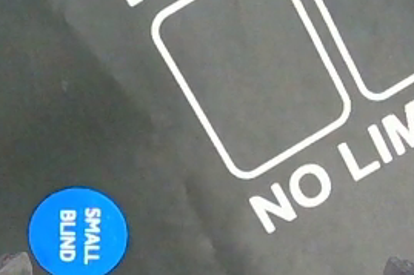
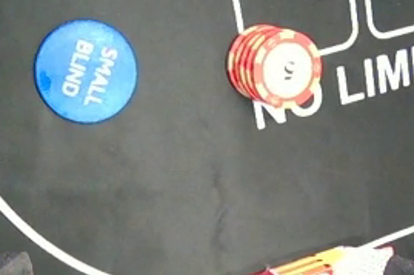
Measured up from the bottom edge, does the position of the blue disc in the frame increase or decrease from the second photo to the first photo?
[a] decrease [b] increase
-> [a]
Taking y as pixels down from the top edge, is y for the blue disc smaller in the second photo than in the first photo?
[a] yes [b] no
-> [a]
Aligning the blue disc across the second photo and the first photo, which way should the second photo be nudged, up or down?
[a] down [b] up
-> [a]
